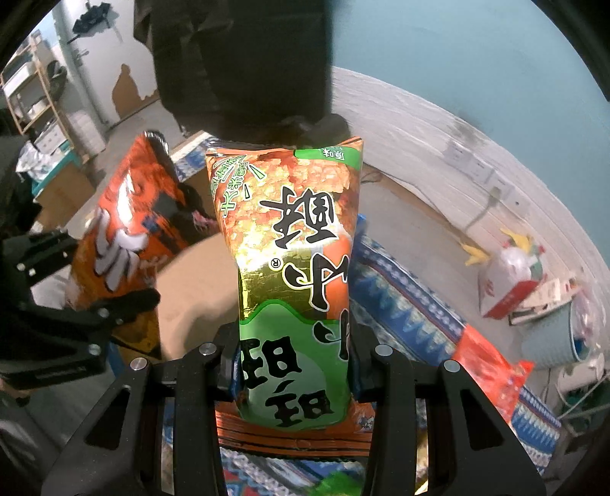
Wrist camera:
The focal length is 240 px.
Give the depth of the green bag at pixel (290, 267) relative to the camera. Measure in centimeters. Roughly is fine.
8
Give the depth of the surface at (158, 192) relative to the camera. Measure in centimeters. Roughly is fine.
13
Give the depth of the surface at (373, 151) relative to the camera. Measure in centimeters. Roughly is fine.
85
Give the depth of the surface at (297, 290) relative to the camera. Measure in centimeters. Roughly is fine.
7
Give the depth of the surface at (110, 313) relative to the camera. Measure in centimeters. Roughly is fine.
11
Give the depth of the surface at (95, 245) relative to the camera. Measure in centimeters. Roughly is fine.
11
